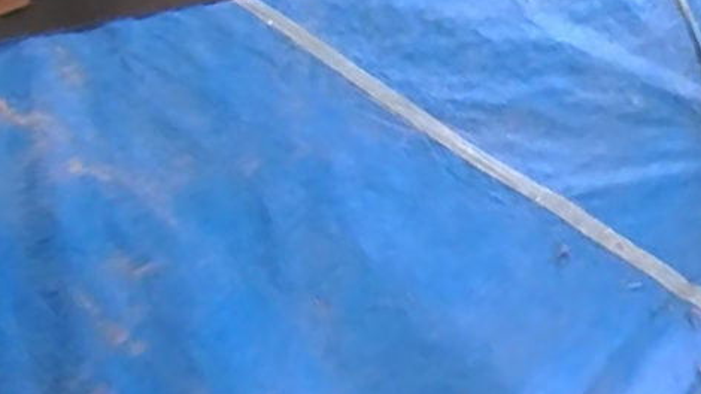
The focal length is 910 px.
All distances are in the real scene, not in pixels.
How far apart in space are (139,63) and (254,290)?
360mm

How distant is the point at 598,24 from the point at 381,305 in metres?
0.504

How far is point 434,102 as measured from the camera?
1150 mm

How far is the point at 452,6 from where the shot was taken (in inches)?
48.06

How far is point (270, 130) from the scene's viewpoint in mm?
1123

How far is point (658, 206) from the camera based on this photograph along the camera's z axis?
110.4 cm

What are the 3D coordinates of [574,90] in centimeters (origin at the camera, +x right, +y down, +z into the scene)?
(28.4, -13.6, 116.8)

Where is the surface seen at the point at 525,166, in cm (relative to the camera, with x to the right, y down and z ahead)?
(21.1, -3.8, 111.7)

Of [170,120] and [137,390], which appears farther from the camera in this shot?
[170,120]

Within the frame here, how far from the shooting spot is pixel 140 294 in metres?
1.015

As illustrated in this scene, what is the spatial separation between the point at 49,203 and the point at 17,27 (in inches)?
11.00

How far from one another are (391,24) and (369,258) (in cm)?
33.1

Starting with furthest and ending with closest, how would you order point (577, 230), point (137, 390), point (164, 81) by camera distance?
point (164, 81) → point (577, 230) → point (137, 390)

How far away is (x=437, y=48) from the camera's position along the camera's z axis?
117.9 centimetres

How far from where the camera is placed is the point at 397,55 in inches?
46.00

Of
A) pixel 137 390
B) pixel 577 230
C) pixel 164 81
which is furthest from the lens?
pixel 164 81

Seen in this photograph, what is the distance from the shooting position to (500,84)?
45.86 inches

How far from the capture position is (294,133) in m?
1.124

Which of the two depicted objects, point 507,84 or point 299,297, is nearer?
point 299,297

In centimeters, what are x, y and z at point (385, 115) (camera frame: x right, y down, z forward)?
(4.3, -10.2, 114.1)

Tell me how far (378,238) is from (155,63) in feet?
1.251

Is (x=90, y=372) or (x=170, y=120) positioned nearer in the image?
(x=90, y=372)

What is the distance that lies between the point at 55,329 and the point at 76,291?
0.151 ft
